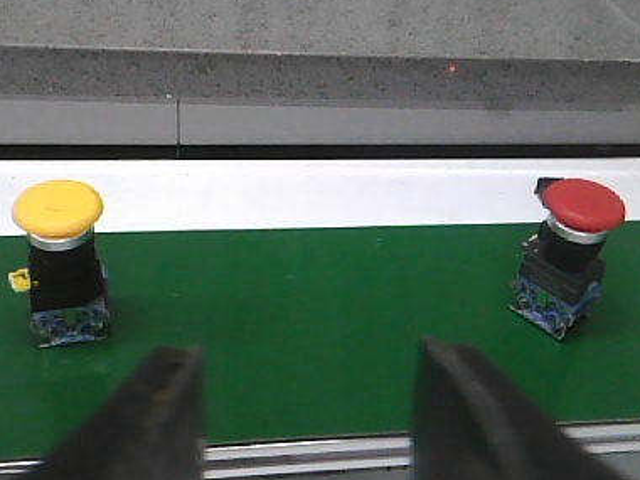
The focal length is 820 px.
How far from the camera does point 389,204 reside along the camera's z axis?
62.3 centimetres

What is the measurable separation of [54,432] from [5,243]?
135 millimetres

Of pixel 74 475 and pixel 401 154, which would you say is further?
pixel 401 154

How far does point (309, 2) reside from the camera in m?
0.678

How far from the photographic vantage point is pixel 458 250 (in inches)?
18.76

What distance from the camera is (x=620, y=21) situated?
2.258 ft

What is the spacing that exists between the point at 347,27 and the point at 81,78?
0.206 m

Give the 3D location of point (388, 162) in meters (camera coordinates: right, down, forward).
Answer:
(0.055, -0.063, 0.669)

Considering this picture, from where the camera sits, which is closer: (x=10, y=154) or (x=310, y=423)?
(x=310, y=423)

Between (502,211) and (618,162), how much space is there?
0.448 ft

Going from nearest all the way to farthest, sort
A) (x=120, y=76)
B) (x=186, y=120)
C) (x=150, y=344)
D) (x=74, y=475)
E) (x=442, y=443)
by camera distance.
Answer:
1. (x=74, y=475)
2. (x=442, y=443)
3. (x=150, y=344)
4. (x=120, y=76)
5. (x=186, y=120)

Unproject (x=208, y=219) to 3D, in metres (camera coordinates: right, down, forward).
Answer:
(-0.081, -0.015, 0.592)

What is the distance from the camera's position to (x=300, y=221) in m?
0.598

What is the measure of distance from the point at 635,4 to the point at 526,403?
2.317ft

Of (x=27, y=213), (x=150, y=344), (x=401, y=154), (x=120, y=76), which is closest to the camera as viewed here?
(x=27, y=213)

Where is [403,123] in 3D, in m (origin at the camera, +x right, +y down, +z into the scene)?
(0.067, -0.093, 0.661)

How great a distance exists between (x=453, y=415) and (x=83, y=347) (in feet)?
1.051

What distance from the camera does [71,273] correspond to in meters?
0.375

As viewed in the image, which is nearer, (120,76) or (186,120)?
(120,76)

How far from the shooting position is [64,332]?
393mm

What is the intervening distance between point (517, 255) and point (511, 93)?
0.216 metres

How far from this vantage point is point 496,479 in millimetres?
90

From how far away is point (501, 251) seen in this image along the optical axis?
477 millimetres
